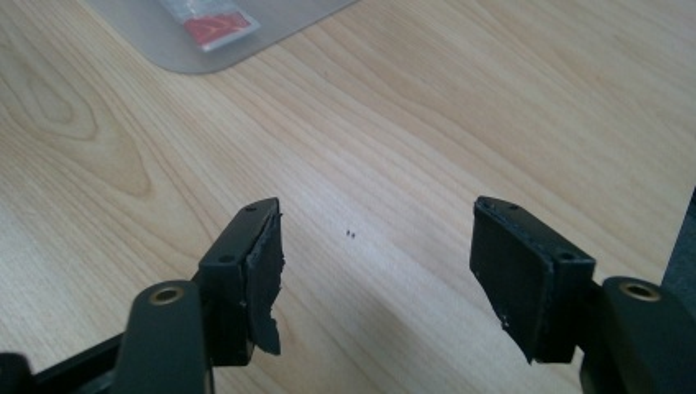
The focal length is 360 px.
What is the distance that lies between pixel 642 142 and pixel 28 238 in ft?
0.968

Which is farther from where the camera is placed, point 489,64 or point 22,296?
point 489,64

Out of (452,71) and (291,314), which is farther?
(452,71)

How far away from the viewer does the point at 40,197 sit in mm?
132

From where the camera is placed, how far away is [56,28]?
0.172 metres

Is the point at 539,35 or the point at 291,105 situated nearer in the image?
the point at 291,105

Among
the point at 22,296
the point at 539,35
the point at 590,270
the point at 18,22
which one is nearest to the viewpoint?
the point at 590,270

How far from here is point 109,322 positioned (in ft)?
0.382

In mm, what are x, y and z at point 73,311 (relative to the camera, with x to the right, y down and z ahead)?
(-90, 37, 117)

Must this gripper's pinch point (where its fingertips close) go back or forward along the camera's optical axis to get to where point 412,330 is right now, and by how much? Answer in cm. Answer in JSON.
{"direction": "forward", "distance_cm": 1.9}

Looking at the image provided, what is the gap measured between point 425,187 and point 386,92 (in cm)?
5.8

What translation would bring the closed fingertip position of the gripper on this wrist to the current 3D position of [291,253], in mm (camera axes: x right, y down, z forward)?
(-30, 13, 25)

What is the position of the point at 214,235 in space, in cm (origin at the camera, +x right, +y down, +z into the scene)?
(-5.1, 1.4, 13.6)

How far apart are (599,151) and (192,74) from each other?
0.216m

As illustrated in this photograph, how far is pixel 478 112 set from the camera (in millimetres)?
191

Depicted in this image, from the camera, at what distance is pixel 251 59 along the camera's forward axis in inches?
7.19

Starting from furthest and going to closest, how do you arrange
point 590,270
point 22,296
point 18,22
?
point 18,22 → point 22,296 → point 590,270

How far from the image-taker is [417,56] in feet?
0.673

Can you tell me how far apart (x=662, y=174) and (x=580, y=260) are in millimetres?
180

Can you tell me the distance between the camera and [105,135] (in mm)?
149

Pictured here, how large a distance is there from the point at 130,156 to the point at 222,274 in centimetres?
10.8

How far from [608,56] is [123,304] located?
0.998 ft

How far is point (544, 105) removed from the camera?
203 millimetres

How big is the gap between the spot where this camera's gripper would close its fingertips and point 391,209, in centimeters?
4.3

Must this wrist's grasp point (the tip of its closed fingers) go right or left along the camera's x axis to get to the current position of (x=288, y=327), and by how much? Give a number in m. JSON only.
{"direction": "left", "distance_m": 0.030}

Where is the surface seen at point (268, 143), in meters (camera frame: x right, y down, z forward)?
(-0.035, -0.024, 0.160)

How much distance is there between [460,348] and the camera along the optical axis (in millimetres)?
131
